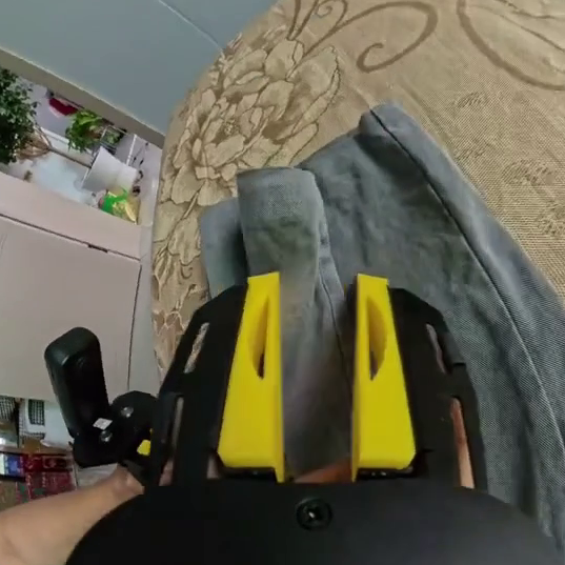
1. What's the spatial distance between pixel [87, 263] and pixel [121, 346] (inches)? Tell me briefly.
Straight-line distance, pixel [87, 263] to pixel [121, 346]: 23.3 in.
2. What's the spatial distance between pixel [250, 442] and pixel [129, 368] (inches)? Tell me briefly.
Straight-line distance, pixel [250, 442] to pixel [129, 368]: 85.7 in.
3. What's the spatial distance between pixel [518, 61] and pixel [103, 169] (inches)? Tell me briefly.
Straight-line distance, pixel [518, 61] to pixel [103, 169]: 118.2 in.
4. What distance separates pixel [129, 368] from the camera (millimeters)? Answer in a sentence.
Pixel [129, 368] appears at a camera distance of 1876 mm.
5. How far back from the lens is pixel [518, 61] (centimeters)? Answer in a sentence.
The z-distance from the camera to pixel [518, 61] is 14.0 cm.
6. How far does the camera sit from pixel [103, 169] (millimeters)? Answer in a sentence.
The range from the camera to pixel [103, 169] is 2355 mm.
